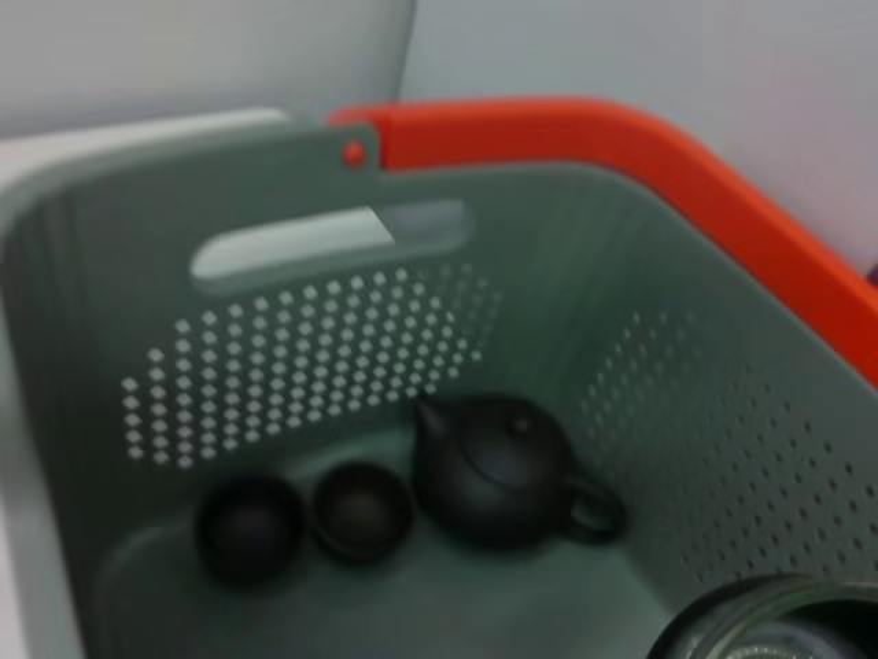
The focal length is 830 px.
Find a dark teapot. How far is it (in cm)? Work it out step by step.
Location: (501, 483)
Opposite edges: (519, 398), (519, 547)
Span in the image = 547 - 398 = 149 px
Physical span ≈ 6.9 cm
Depth = focal length × physical span / span in the image = 830 × 6.9 / 149 = 38.4 cm
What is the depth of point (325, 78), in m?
0.64
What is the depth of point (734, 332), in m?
0.32
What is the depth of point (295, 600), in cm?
36.1
